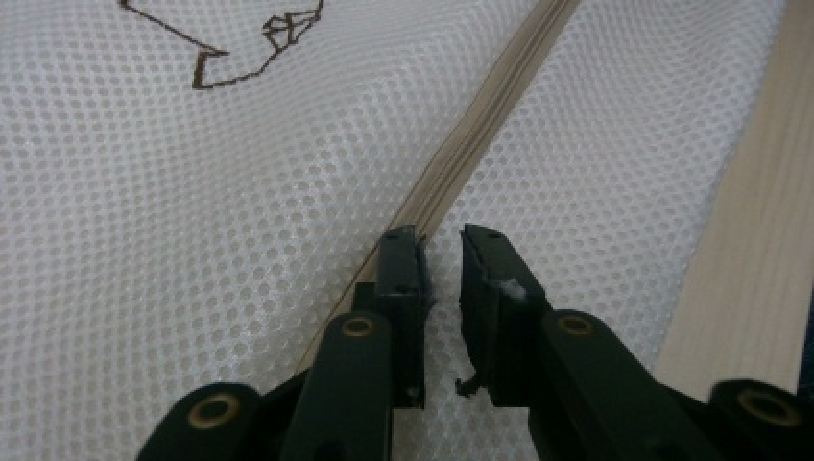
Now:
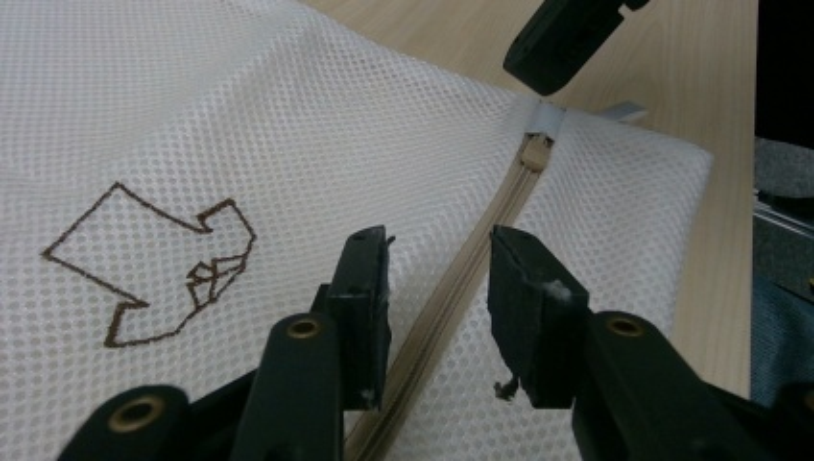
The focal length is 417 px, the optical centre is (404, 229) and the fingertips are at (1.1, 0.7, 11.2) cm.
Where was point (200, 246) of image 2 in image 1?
[271, 4]
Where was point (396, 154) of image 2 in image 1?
out of view
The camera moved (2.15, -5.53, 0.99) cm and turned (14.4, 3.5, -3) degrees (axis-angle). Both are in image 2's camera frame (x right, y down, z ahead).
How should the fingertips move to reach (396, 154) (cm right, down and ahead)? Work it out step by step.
Same point in image 1: out of view, so can't triangulate
Depth ~ 18.2 cm
Right of the camera = (x - centre x) * depth / focal length = (396 - 404) * 18.2 / 417 = -0.3 cm
Down from the camera = (y - centre y) * depth / focal length = (154 - 229) * 18.2 / 417 = -3.3 cm
Offset = (right, down, depth) - fingertips = (-0.3, -3.3, 18.2) - (1.1, 0.7, 11.2) = (-1.4, -4.0, 7.0) cm
Between the fingers? no
